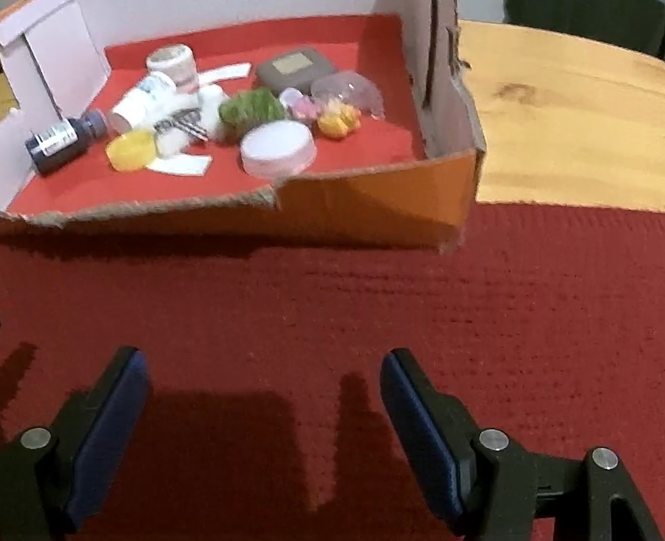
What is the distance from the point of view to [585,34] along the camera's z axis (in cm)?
66.5

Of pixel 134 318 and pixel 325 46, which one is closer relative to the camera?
pixel 134 318

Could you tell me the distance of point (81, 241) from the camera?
0.191 meters

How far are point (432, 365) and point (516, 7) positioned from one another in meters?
1.217

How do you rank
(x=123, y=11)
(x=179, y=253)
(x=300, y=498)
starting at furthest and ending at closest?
(x=123, y=11)
(x=179, y=253)
(x=300, y=498)

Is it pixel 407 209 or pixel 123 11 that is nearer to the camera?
pixel 407 209

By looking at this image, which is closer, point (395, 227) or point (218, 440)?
point (218, 440)

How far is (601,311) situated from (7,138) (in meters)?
0.355

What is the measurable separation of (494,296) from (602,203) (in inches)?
4.15

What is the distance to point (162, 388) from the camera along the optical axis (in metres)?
0.147

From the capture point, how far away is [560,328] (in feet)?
0.510

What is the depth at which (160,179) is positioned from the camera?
21.2 centimetres

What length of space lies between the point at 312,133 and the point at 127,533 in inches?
8.43

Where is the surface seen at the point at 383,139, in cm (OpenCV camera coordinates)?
(2.9, -7.0, 21.9)

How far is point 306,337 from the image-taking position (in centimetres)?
15.9

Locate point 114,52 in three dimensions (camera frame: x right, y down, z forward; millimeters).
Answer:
(-186, -193, 292)

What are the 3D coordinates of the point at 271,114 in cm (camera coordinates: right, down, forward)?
(-3.2, -8.7, 21.9)

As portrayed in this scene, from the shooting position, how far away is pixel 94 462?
0.068 m

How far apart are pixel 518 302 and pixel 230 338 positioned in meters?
0.120

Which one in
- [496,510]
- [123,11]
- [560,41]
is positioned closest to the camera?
[496,510]

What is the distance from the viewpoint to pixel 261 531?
11.6cm

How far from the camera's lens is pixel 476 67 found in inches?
11.48

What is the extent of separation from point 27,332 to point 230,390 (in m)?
0.110
